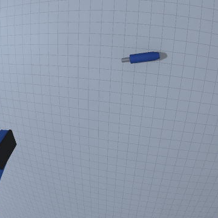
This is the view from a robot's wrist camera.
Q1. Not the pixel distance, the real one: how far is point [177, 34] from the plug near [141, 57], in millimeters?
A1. 53 mm

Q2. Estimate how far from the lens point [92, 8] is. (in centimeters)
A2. 23.0 cm

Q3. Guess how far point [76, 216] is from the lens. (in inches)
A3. 15.5 in

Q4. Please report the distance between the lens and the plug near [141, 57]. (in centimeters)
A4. 22.9 cm

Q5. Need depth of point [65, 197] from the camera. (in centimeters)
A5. 37.4 cm

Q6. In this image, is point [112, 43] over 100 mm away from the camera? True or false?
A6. true

